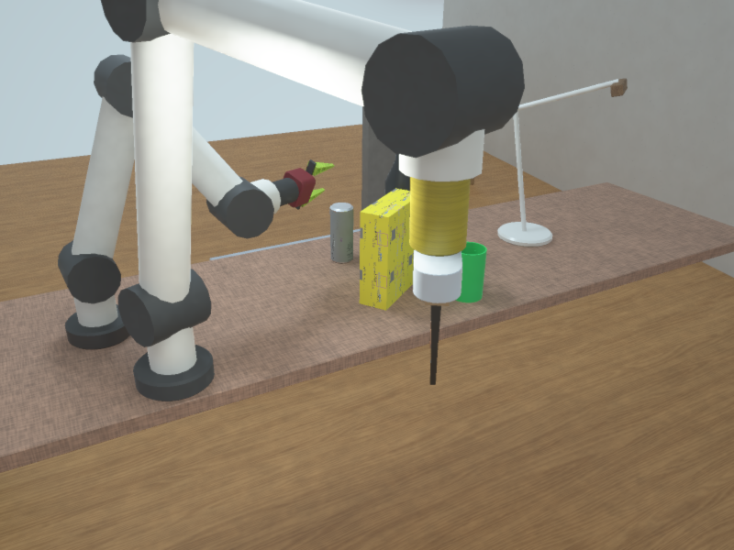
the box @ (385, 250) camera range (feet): 4.0
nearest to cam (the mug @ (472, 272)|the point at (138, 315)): point at (138, 315)
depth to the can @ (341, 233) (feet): 4.8
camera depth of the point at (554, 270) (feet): 4.8
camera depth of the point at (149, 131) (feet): 2.7
